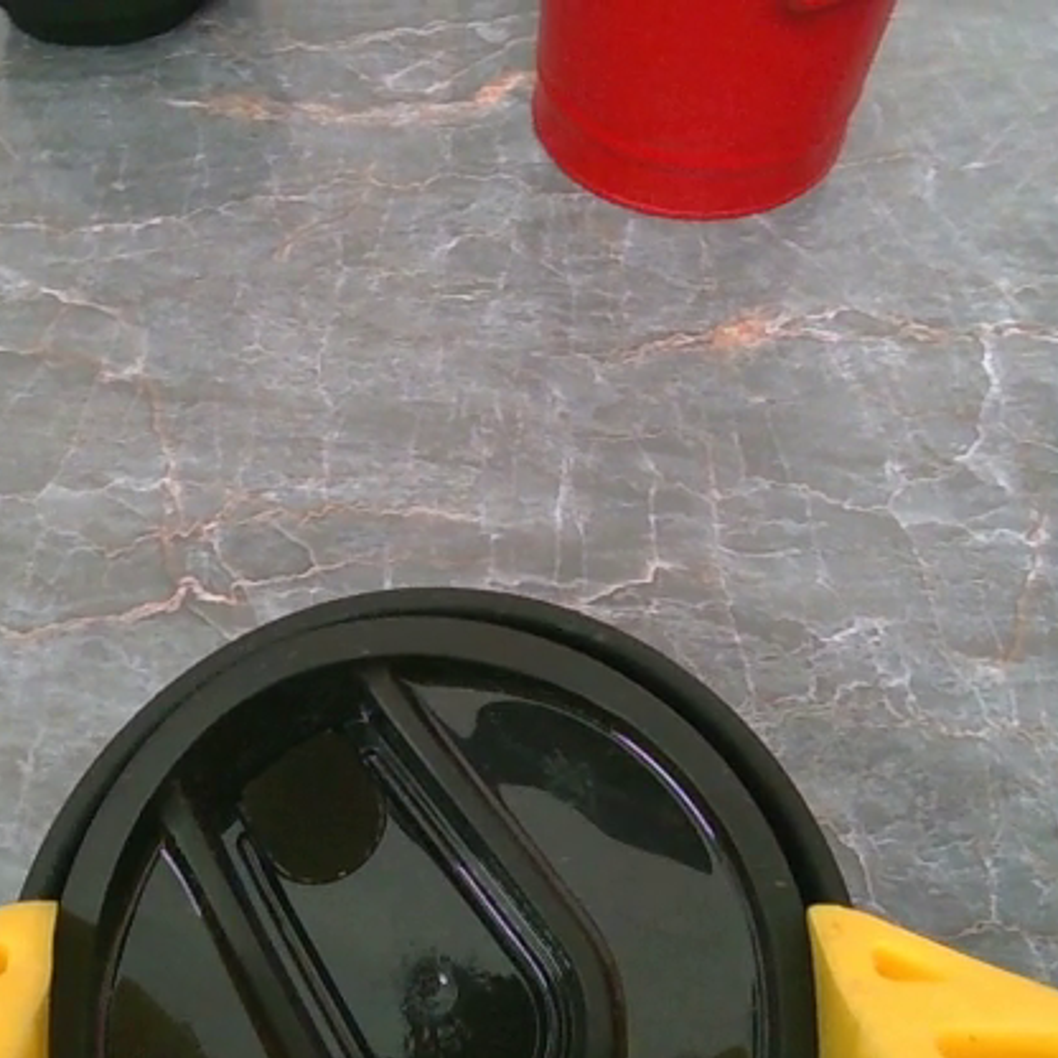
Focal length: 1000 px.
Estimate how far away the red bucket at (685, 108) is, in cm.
26.4
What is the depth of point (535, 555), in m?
0.227
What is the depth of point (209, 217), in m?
0.277
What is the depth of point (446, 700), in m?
0.106
